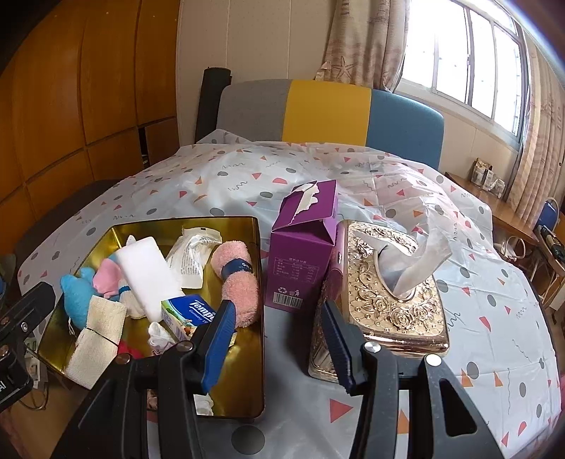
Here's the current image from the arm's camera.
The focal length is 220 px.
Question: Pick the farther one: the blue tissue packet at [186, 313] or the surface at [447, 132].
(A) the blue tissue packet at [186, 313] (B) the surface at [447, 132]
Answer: (B)

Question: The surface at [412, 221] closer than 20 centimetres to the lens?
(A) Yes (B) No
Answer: (B)

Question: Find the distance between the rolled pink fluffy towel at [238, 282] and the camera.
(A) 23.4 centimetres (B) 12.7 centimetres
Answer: (A)

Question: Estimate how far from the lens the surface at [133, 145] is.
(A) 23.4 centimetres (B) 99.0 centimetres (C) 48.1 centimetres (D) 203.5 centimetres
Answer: (B)

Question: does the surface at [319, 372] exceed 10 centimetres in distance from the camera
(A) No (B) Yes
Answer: (B)

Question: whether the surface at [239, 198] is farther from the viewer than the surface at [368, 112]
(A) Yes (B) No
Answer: (B)

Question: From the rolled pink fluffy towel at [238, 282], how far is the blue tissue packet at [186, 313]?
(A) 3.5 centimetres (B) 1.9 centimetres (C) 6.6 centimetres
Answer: (C)

